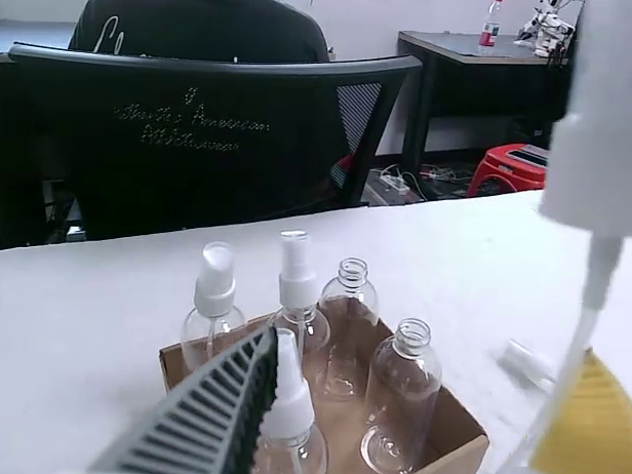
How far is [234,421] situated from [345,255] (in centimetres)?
45.1

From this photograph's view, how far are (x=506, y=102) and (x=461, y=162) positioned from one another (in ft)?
1.548

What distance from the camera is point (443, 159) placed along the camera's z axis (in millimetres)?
3245

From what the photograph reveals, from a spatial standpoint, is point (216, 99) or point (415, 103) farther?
point (415, 103)

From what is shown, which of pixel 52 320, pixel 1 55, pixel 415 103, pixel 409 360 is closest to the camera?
pixel 409 360

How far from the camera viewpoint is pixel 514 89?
2.982 metres

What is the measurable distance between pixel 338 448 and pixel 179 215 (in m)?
0.511

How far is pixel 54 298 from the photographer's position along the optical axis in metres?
0.455

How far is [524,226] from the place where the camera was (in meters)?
0.625

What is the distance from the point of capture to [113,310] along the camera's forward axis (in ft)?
1.459

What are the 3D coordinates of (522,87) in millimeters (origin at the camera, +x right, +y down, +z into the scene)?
(1320, -954, 2980)

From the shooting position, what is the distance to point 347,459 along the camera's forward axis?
0.313m

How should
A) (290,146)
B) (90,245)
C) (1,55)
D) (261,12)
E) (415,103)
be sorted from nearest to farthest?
(90,245) < (290,146) < (261,12) < (1,55) < (415,103)

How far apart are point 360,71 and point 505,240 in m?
0.285

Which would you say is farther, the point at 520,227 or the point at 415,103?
the point at 415,103

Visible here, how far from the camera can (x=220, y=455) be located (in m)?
0.083

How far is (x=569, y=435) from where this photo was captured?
91 millimetres

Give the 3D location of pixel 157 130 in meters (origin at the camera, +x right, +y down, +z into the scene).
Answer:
(-0.209, -0.140, 0.613)

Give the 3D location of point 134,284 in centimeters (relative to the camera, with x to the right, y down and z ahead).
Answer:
(-18.7, 4.9, 47.8)

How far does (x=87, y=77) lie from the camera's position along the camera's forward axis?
1.756 feet

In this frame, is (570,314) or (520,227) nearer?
(570,314)

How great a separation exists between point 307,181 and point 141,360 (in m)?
0.438

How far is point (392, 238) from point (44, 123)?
0.479 metres
